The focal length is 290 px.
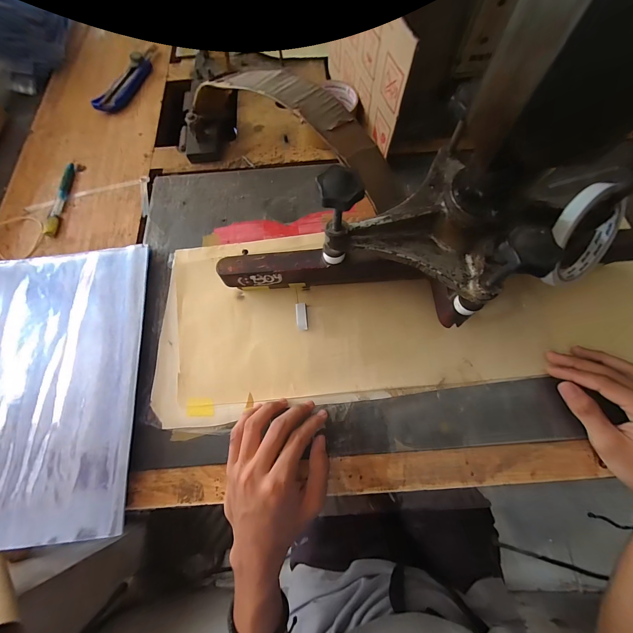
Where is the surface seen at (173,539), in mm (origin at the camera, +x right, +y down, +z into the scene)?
(-471, 733, 951)

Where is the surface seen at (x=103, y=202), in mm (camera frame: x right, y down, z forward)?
(-322, -173, 431)

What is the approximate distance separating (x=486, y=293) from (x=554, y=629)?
1.194m

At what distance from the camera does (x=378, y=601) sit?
40.7 cm

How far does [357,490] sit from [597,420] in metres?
0.239

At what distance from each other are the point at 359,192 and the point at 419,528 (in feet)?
1.776

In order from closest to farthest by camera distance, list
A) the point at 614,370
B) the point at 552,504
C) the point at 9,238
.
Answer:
the point at 614,370, the point at 9,238, the point at 552,504

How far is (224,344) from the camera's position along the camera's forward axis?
1.102 feet

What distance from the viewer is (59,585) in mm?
730

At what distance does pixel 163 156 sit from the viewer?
456mm

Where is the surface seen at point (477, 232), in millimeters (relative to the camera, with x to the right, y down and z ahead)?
(129, -67, 226)

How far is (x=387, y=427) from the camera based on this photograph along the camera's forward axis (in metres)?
0.303

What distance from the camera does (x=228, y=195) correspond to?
417 millimetres

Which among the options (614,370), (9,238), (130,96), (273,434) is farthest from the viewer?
(130,96)

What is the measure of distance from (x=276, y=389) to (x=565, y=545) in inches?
53.42

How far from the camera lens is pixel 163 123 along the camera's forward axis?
485mm

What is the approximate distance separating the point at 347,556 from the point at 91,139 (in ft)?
2.673

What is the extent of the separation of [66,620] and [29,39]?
127.3cm

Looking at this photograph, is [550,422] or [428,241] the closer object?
[428,241]

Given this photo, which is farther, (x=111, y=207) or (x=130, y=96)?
(x=130, y=96)

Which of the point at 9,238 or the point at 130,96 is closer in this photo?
the point at 9,238

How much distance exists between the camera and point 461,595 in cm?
41.9

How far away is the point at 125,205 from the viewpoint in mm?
426
